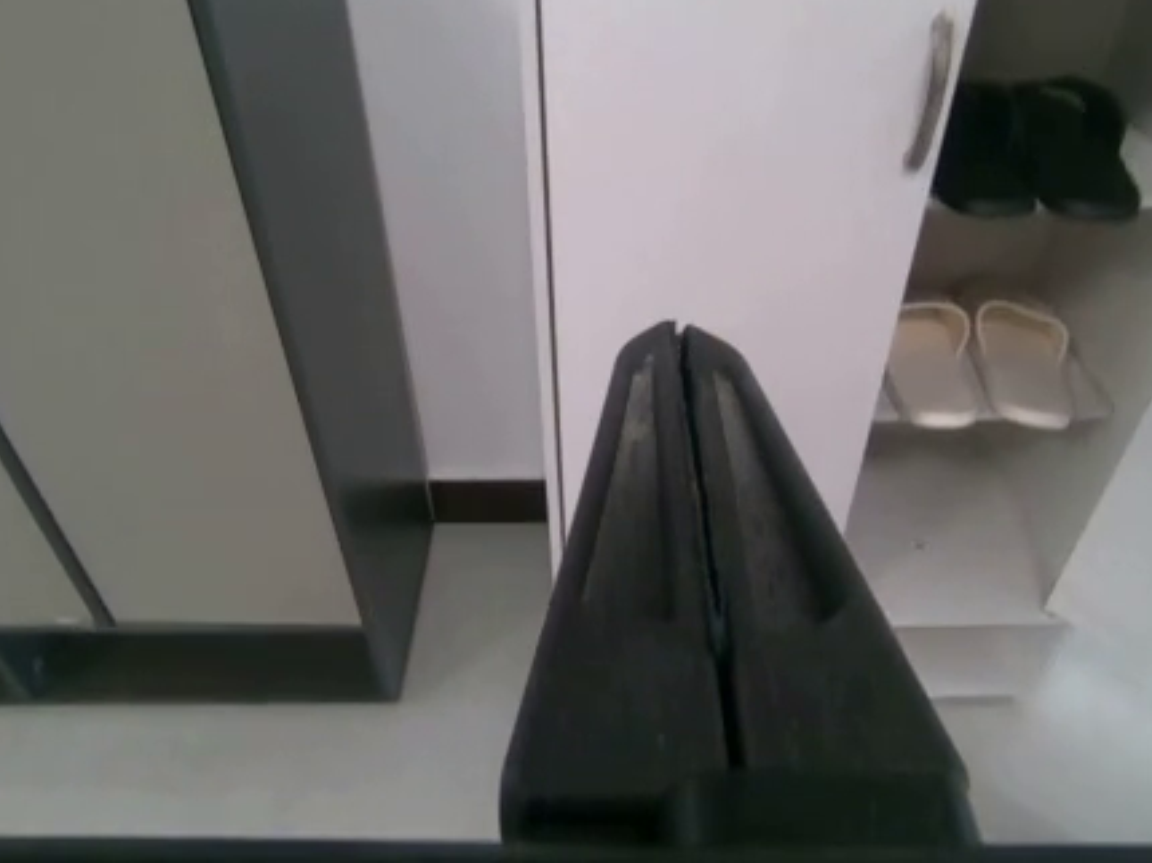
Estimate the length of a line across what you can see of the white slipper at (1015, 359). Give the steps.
True span ~ 8.4 cm
Edges: (977, 362), (1068, 355)
Span in the image = sqrt((1068 - 977)**2 + (362 - 355)**2) = 91 px
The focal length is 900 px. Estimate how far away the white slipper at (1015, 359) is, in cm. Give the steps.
Depth = focal length * true span / span in the image = 900 * 8.4 / 91 = 83.1 cm
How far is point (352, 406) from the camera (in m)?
0.759
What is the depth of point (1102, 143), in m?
0.647
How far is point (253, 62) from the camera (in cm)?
53.4
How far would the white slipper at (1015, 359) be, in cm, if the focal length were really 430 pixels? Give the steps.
Depth = focal length * true span / span in the image = 430 * 8.4 / 91 = 39.7 cm
